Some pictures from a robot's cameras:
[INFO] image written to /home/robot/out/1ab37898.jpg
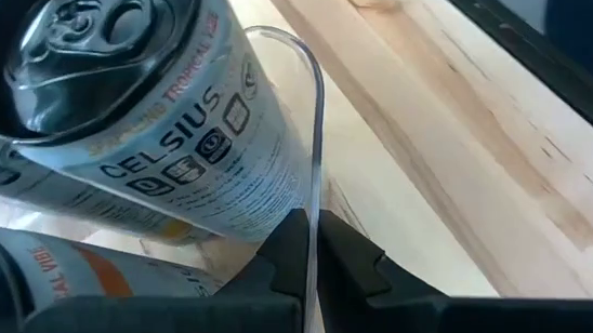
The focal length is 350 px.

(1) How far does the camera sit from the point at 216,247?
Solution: I'd say 186 mm.
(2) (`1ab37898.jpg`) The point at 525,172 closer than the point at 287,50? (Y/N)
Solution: Y
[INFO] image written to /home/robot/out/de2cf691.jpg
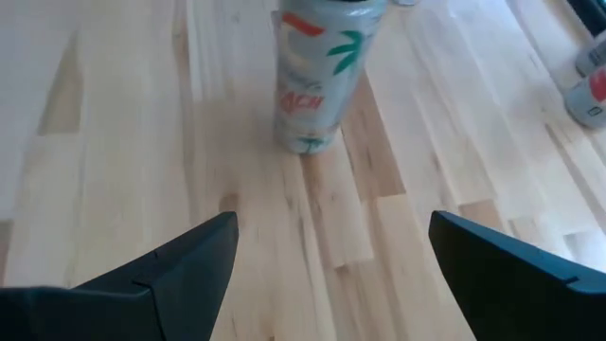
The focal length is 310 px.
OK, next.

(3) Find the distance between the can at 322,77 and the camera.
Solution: 190 mm, roughly.
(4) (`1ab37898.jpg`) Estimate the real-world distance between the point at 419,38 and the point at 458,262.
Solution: I get 120 mm.
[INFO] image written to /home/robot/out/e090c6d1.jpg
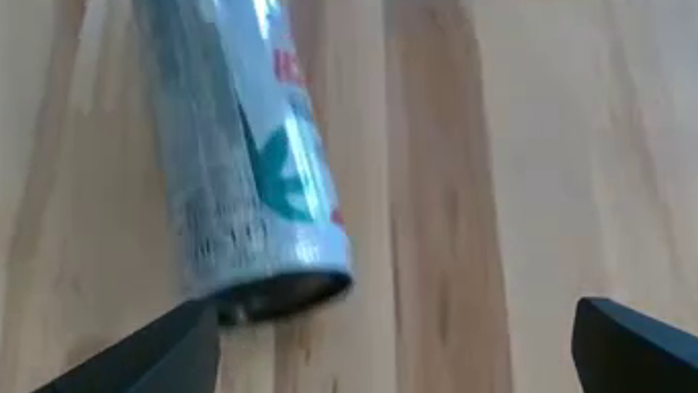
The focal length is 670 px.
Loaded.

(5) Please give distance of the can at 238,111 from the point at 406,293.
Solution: ~95 mm
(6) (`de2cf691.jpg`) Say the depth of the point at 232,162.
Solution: It's about 264 mm away.
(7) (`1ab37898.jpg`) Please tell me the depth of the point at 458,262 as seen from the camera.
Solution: Looks like 161 mm.
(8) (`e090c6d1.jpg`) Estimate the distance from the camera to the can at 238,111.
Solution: It's 211 mm away.
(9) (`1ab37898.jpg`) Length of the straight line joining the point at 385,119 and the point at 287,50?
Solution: Straight line: 74 mm.
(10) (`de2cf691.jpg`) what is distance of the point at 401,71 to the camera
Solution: Close to 328 mm.
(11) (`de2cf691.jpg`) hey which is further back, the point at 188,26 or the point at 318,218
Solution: The point at 188,26 is the farther one.
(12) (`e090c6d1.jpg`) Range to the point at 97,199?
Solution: Roughly 254 mm from the viewpoint.
